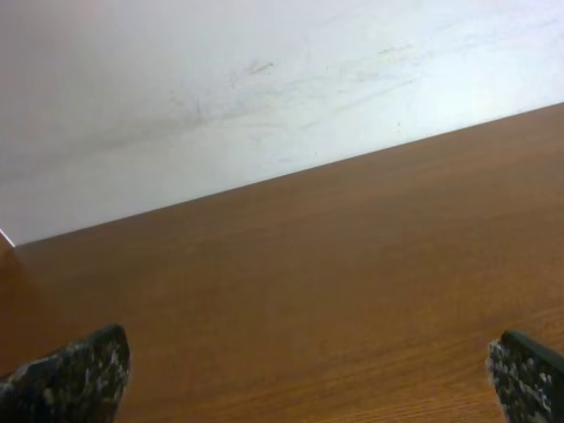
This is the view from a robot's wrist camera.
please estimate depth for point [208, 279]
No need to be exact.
44 cm.
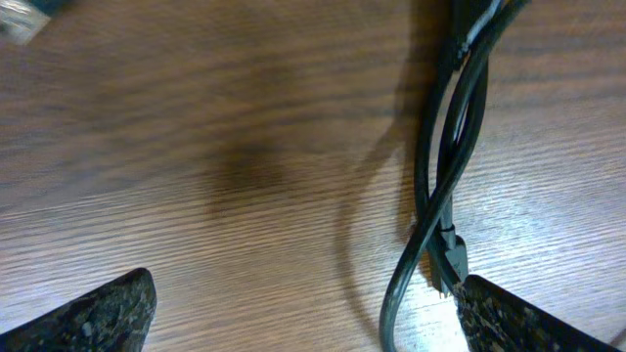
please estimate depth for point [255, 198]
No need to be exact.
12 cm.
